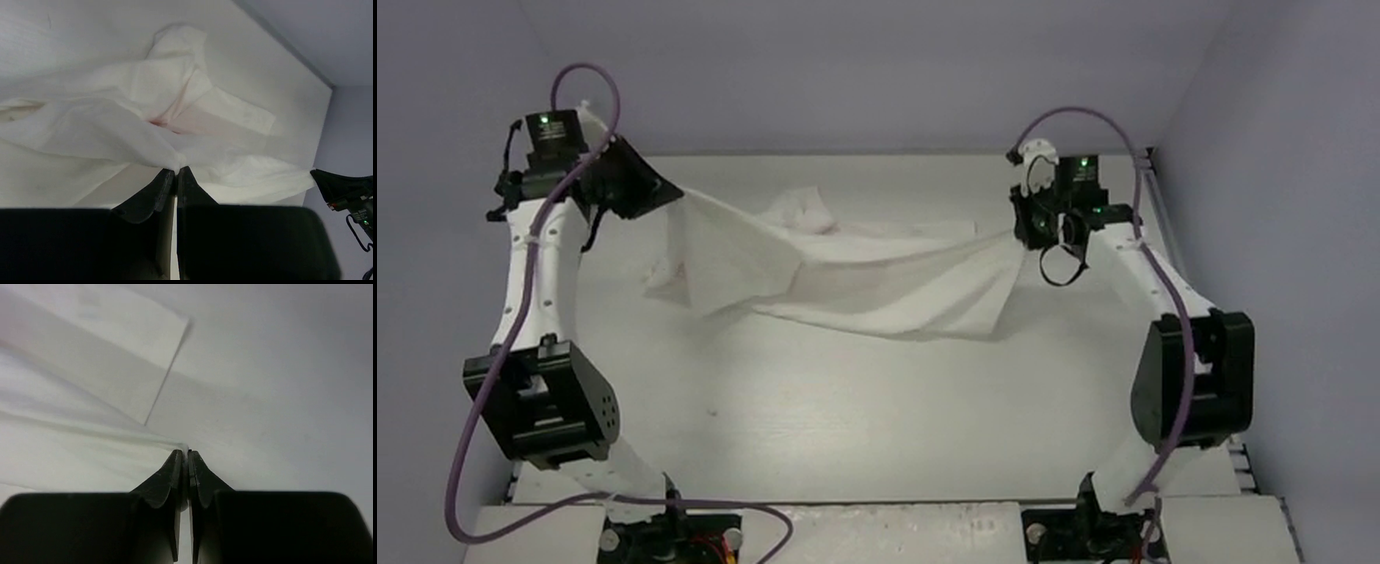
Report the depth value at point column 168, row 74. (Unit: cm) 39.1 cm.
Report the depth value at point column 216, row 33. (Unit: cm) 45.1 cm.
Report the depth value at point column 199, row 21. (Unit: cm) 41.9 cm.
